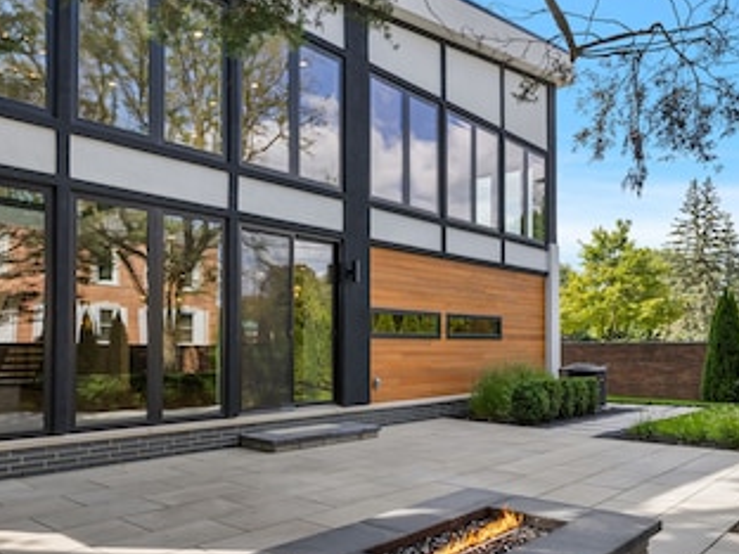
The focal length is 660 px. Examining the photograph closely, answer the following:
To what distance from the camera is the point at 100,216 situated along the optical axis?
7.18m

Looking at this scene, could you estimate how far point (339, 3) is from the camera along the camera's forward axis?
14.1 ft

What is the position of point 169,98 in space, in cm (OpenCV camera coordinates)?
(-223, -198, 793)

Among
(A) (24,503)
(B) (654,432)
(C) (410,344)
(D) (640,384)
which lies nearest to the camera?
(A) (24,503)

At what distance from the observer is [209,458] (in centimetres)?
714

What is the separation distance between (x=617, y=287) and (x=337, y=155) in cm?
2005

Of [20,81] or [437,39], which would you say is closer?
[20,81]

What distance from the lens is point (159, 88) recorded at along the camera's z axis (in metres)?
7.82

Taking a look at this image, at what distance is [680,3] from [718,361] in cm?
1191

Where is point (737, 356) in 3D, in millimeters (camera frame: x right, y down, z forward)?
(7923, 1732, 13616)

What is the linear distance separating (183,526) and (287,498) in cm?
102

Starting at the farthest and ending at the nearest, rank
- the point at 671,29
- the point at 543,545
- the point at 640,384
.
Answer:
1. the point at 640,384
2. the point at 671,29
3. the point at 543,545

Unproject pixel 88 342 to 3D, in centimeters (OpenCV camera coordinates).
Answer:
(-282, 70, 693)

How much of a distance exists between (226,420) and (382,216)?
13.4 feet

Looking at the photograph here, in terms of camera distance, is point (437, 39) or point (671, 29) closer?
point (671, 29)

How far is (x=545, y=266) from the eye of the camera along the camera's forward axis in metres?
13.8

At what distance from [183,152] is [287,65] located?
7.31 ft

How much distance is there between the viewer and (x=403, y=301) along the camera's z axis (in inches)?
419

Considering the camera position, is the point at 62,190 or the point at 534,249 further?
the point at 534,249

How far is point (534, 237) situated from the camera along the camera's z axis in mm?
13555

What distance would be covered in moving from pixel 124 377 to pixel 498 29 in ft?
31.0

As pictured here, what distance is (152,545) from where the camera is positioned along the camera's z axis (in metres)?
4.15

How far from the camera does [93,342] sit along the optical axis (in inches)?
274
